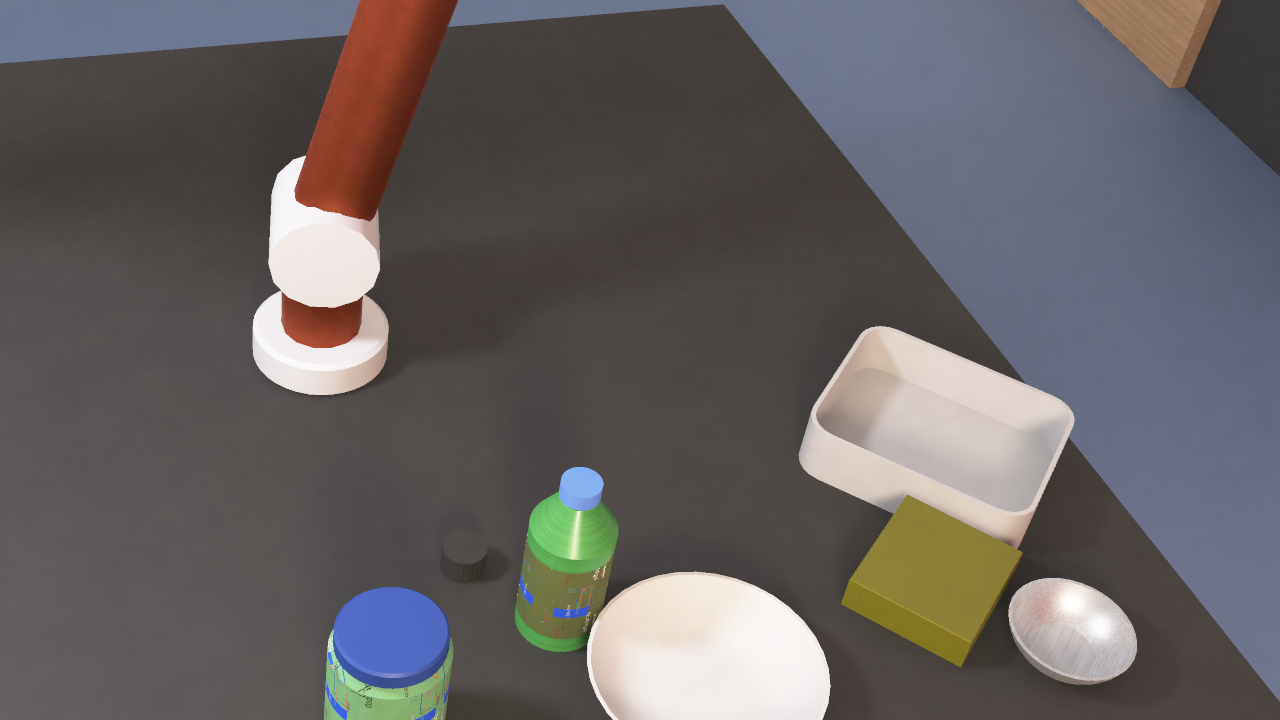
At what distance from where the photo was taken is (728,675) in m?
1.281

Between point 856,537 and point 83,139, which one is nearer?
point 856,537

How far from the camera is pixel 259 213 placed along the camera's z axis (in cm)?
161.1

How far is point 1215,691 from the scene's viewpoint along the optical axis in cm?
134.8

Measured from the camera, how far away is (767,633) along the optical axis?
1300 mm

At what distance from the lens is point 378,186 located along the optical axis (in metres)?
1.343

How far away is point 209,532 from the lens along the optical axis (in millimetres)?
1313

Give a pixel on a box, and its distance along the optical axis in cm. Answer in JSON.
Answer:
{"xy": [932, 579], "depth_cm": 134.9}

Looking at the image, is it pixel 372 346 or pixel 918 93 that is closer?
pixel 372 346

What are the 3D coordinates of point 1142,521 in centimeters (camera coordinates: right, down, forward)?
(70.0, 22.5, 239.9)

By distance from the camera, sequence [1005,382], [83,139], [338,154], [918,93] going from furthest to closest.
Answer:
[918,93] → [83,139] → [1005,382] → [338,154]

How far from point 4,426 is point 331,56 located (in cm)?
62.2

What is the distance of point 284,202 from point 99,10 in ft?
5.847

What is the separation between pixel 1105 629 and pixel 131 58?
1.109m

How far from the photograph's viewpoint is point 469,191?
168.6 cm

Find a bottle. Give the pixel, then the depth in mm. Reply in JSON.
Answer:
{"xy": [566, 564], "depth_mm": 1215}

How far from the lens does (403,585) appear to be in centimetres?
130.3

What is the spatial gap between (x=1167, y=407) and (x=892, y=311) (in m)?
1.105

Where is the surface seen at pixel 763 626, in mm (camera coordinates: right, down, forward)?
(93, 201, 1302)
